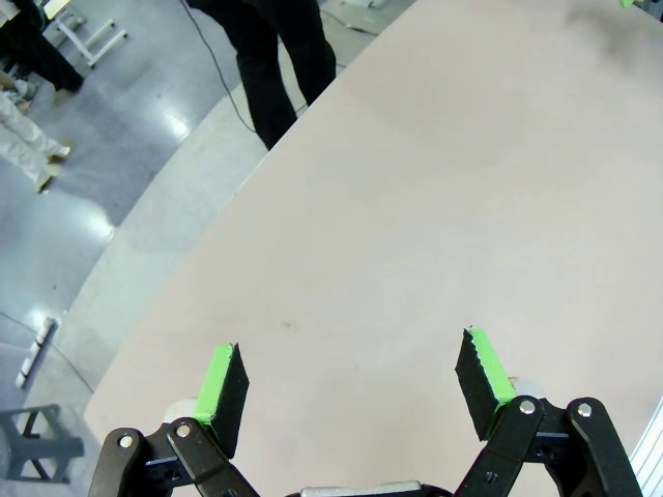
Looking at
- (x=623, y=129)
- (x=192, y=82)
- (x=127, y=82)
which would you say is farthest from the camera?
(x=127, y=82)

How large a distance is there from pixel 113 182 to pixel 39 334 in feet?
3.165

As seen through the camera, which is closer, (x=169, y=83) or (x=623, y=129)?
(x=623, y=129)

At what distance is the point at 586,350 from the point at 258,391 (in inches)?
14.66

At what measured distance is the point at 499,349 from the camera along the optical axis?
362 mm

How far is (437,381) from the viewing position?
36.6 centimetres

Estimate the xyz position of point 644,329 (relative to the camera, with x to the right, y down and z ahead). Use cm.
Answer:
(36.7, 8.9, 32.4)

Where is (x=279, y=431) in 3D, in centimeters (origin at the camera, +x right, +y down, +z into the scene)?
(-5.8, 19.6, 38.2)

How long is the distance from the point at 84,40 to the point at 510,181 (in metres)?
3.946

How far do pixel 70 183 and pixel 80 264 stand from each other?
0.617 m

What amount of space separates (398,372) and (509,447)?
0.316 m

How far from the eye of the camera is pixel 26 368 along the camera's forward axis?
1.577 m

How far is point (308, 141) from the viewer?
0.490 metres

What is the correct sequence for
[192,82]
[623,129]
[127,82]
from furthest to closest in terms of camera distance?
[127,82]
[192,82]
[623,129]

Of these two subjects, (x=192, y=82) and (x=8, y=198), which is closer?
(x=192, y=82)

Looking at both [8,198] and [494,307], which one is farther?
[8,198]

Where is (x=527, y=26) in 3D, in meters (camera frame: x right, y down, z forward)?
(0.327, -0.379, 0.484)

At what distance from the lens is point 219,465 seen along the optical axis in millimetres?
77

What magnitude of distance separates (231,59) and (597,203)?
207.6 cm

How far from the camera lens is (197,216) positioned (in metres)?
1.606

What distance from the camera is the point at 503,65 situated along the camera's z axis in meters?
0.467

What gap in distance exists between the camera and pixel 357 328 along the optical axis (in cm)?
40.1

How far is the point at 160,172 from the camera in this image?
175.9cm
